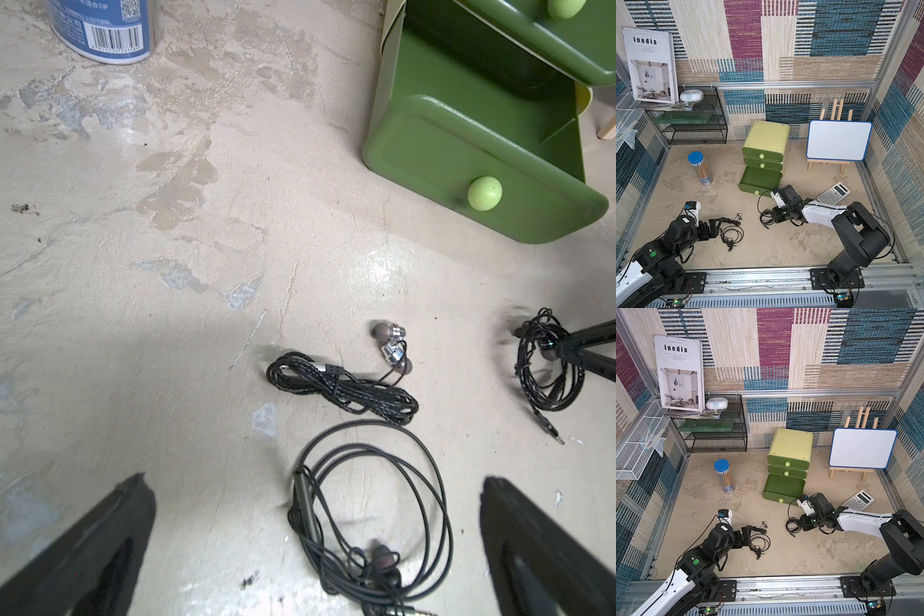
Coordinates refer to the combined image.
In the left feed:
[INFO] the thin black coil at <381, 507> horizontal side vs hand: Right
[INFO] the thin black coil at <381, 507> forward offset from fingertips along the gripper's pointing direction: 0.07 metres
